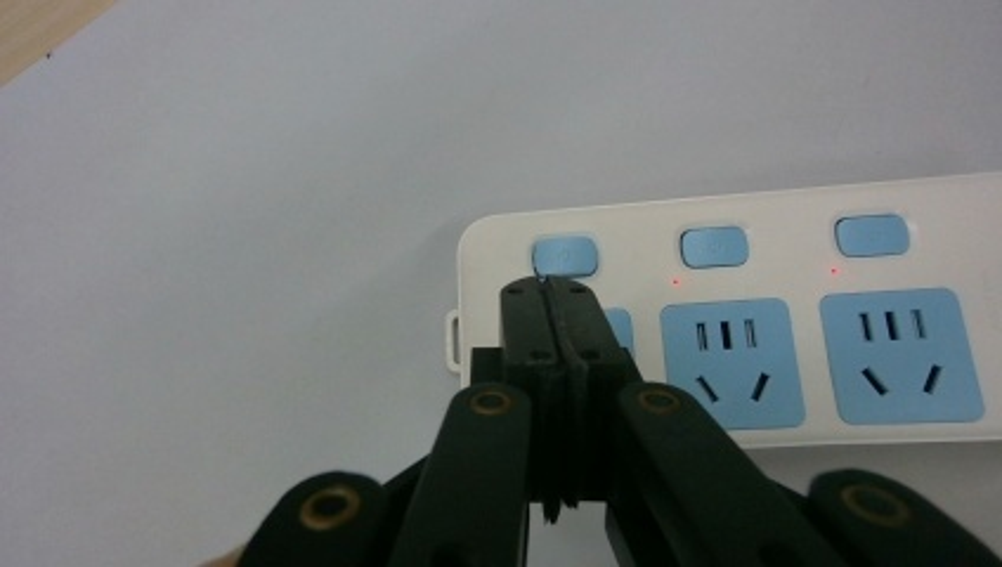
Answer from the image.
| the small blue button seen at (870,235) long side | 0.7 inches |
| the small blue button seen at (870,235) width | 0.4 inches |
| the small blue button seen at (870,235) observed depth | 5.6 inches |
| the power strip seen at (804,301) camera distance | 5.5 inches |
